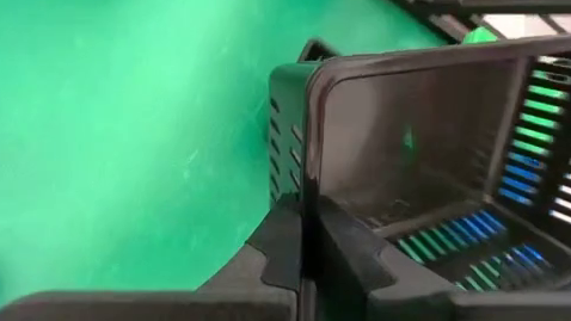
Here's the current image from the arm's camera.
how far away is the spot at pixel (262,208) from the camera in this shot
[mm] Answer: 378
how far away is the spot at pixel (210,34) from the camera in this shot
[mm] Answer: 393
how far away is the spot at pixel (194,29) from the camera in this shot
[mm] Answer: 387
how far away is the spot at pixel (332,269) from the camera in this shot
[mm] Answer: 79
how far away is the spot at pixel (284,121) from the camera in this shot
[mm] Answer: 118
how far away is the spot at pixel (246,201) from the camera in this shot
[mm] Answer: 372
